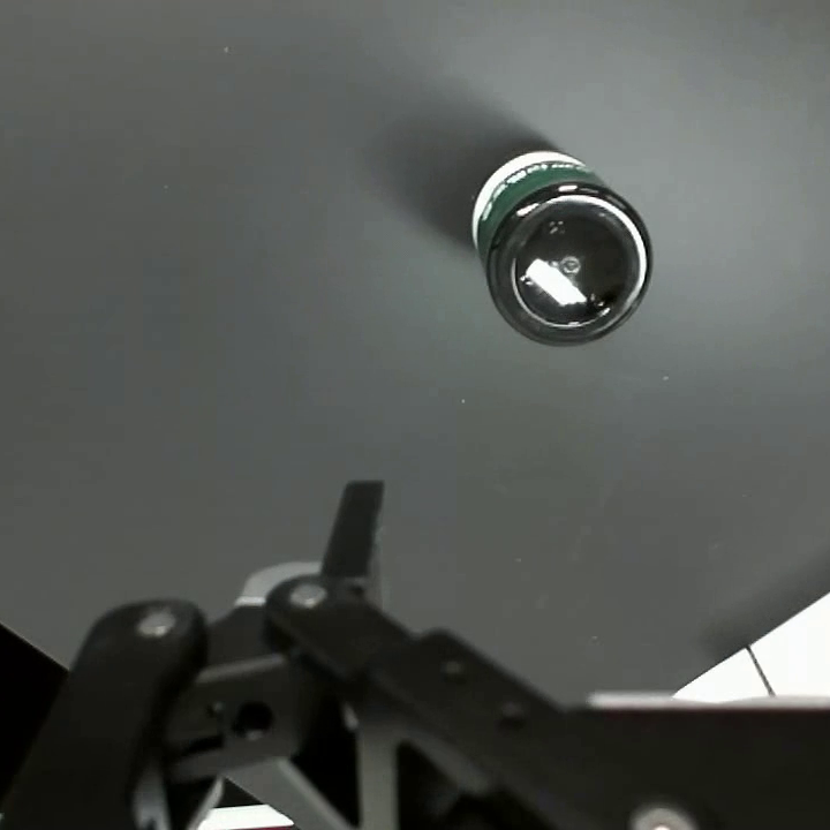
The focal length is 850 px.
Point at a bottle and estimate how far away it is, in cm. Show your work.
Position in the image: (561, 240)
Opposite edges: (498, 307), (613, 192)
Size in the image = sqrt((613 - 498)^2 + (307 - 192)^2) = 163 px
Actual size: about 6.0 cm
Distance from the camera = focal length * actual size / size in the image = 850 * 6.0 / 163 = 31.3 cm
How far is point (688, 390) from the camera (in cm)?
47.6
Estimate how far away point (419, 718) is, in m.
0.09
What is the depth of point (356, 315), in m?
0.44
